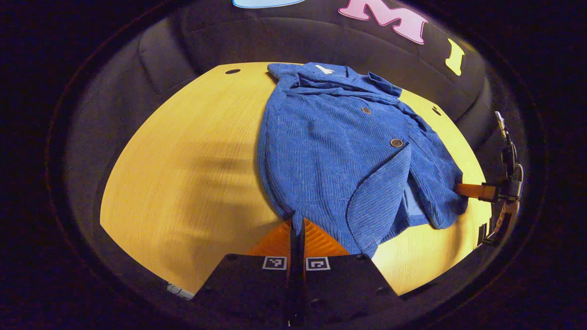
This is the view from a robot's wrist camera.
Question: The surface at (303, 89) or the surface at (343, 154), which one's closer?
Answer: the surface at (343, 154)

Question: The surface at (379, 148) or the surface at (247, 105), which one's closer?
Answer: the surface at (379, 148)

Question: distance from camera to the surface at (386, 254)?
Answer: roughly 5.0 inches

Question: In this picture, how far from the camera is the surface at (255, 227)?
Answer: roughly 5.7 inches

